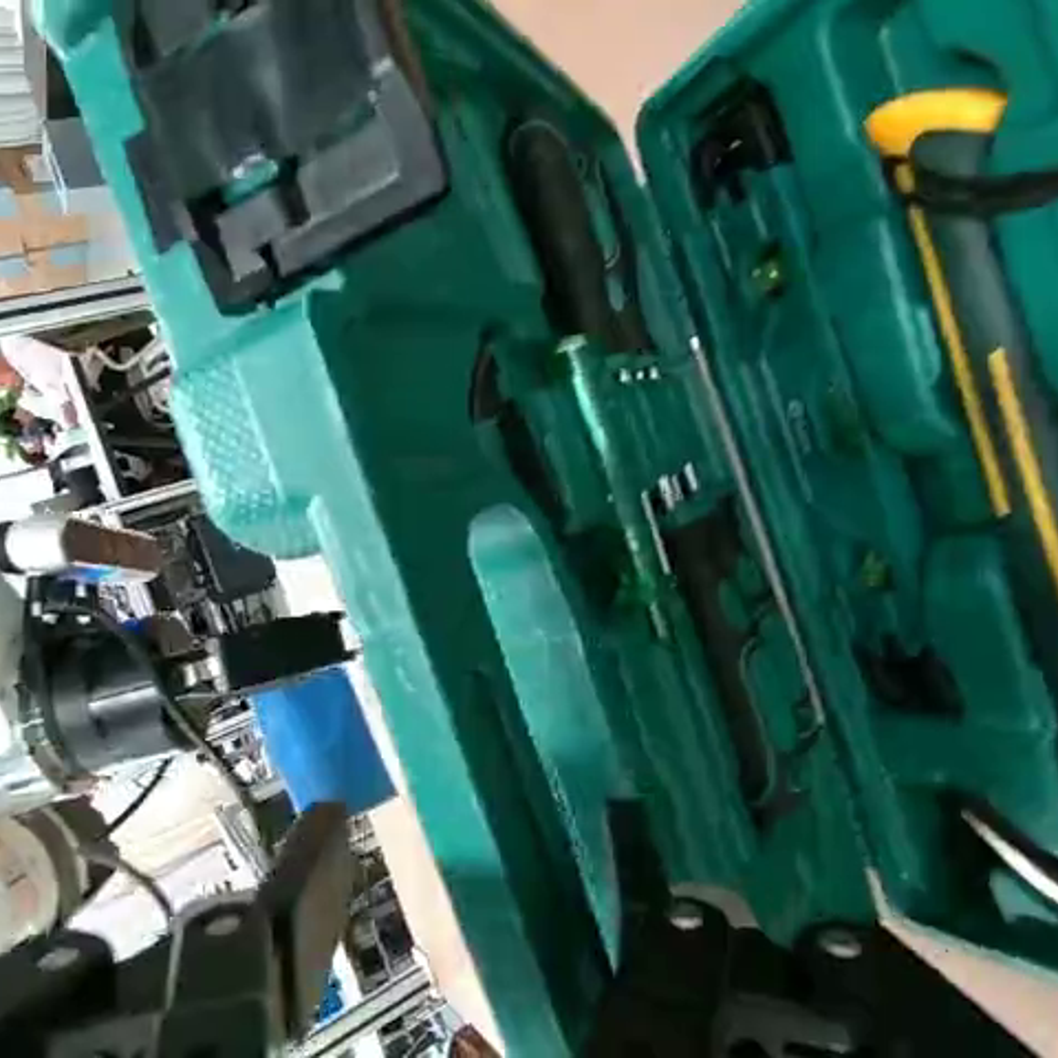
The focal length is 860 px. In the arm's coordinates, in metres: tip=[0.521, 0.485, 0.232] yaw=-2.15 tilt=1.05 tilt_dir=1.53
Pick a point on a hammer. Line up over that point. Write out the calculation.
Hammer: at (1008, 441)
Going straight down, the gripper lands at: (576, 778)
Gap right in the picture ≈ -0.023 m, ignoring height (the point only appears right of the landing spot because of the viewpoint)
Gap up in the picture ≈ 0.013 m
Picture right, in the arm's axes = (cos(yaw), sin(yaw)) = (cos(-2.15), sin(-2.15)) = (-0.547, -0.837)
Picture up, in the arm's axes = (-sin(yaw), cos(yaw)) = (0.837, -0.547)
Move = gap right * picture right + gap up * picture up = -0.023 * (-0.547, -0.837) + 0.013 * (0.837, -0.547) = (0.023, 0.012) m
Target = tip + move = (0.521, 0.485) + (0.023, 0.012) = (0.544, 0.497) m
Distance to move = sqrt(0.023^2 + 0.012^2) = 0.026 m
Lined up already (within 0.02 m)? 0.026 >= 0.02, so no
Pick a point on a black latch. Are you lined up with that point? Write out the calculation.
Black latch: at (272, 124)
Going straight down, the gripper lands at: (576, 778)
Gap right in the picture ≈ -0.040 m
Gap up in the picture ≈ 0.115 m
Picture right, in the arm's axes = (cos(yaw), sin(yaw)) = (cos(-2.15), sin(-2.15)) = (-0.547, -0.837)
Picture up, in the arm's axes = (-sin(yaw), cos(yaw)) = (0.837, -0.547)
Move = gap right * picture right + gap up * picture up = -0.040 * (-0.547, -0.837) + 0.115 * (0.837, -0.547) = (0.118, -0.029) m
Target = tip + move = (0.521, 0.485) + (0.118, -0.029) = (0.639, 0.456) m
Distance to move = sqrt(0.118^2 + (-0.029)^2) = 0.122 m
Lined up (within 0.02 m)? 0.122 >= 0.02, so no
